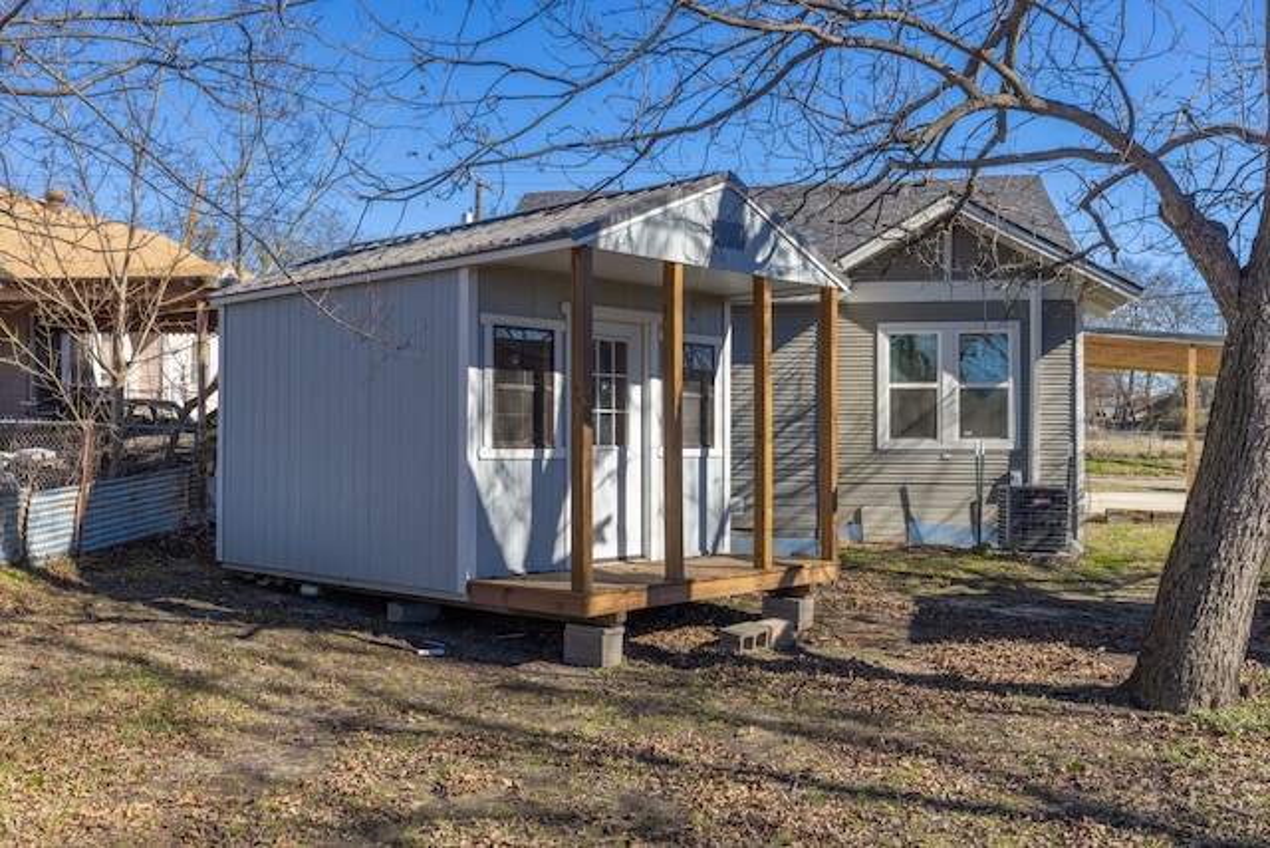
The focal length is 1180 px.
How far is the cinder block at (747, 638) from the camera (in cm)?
829.7
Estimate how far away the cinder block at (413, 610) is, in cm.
886.7
